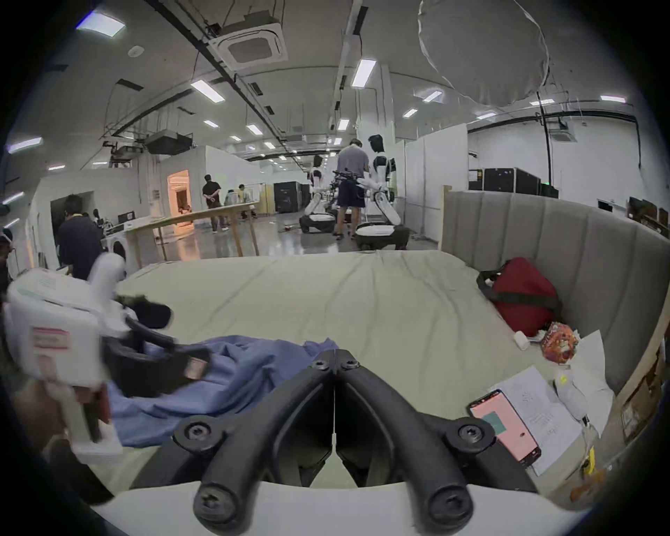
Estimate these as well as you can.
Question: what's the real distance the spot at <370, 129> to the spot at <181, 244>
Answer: Approximately 6.10 metres.

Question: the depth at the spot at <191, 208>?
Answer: Approximately 5.78 metres.

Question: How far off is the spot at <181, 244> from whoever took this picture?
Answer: Approximately 4.13 metres.

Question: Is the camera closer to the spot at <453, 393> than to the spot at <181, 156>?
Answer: Yes.

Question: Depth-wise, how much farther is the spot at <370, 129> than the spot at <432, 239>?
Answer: Approximately 1.84 metres.

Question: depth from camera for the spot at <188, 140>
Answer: Approximately 4.74 metres.

